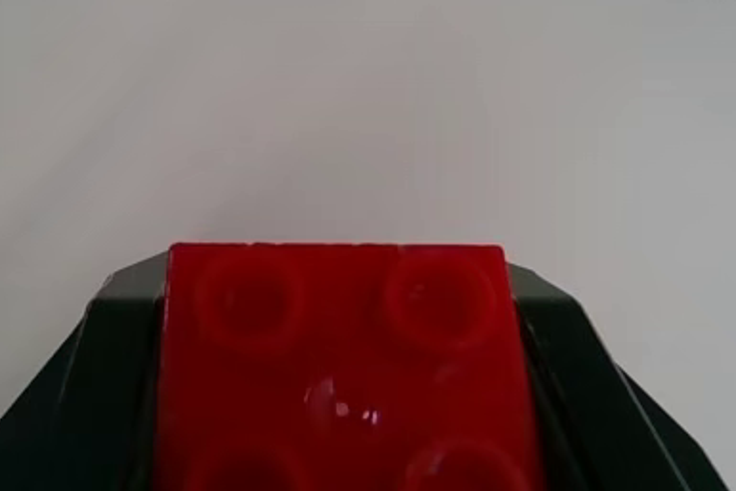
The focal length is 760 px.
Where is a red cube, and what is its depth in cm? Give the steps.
Location: (354, 430)
Edges: (155, 432), (536, 432)
Size in the image = 536 - 155 = 381 px
Actual size ≈ 3.3 cm
Depth = focal length · actual size / size in the image = 760 · 3.3 / 381 = 6.6 cm
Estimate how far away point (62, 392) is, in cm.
6.6
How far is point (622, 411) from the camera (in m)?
0.06
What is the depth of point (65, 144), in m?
0.17
